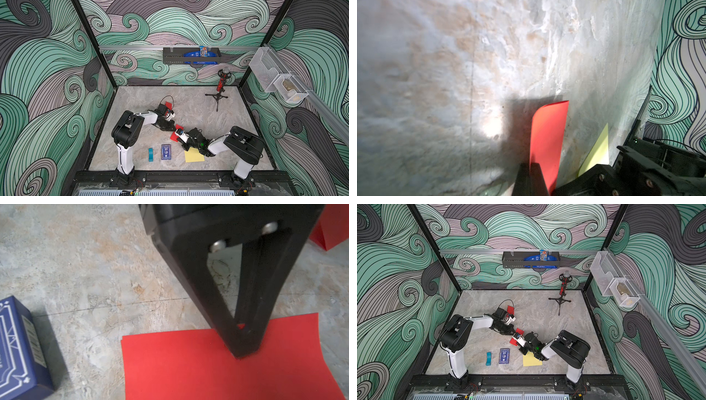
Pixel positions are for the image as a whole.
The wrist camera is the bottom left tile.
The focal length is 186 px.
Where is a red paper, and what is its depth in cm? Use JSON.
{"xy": [230, 392], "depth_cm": 10.4}
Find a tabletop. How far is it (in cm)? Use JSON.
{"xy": [88, 263], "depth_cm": 15.3}
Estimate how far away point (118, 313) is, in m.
0.13
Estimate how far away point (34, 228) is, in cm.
17.2
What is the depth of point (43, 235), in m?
0.17
